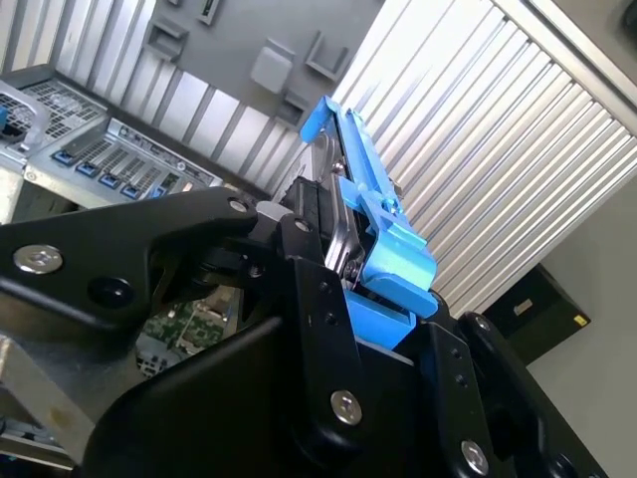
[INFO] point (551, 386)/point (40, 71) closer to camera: Point (40, 71).
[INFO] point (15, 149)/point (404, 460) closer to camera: Point (404, 460).
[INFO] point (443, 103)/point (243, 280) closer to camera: Point (243, 280).
